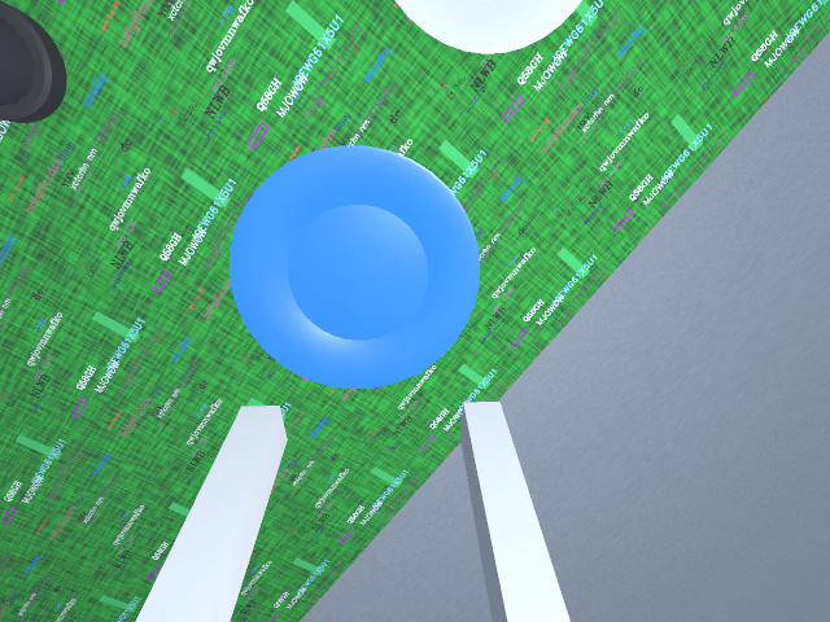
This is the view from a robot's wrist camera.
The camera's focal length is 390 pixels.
**Question:** Relative to the TCP, is the plate at (354, 267) off to the right? Reply YES or NO.
**Answer:** NO

**Question:** Relative to the TCP, is the spot at (497, 114) off to the right? Reply YES or NO.
**Answer:** YES

**Question:** Relative to the TCP, is the spot at (440, 242) off to the right? Reply YES or NO.
**Answer:** YES

**Question:** Relative to the TCP, is the spot at (498, 349) off to the right? Reply YES or NO.
**Answer:** YES

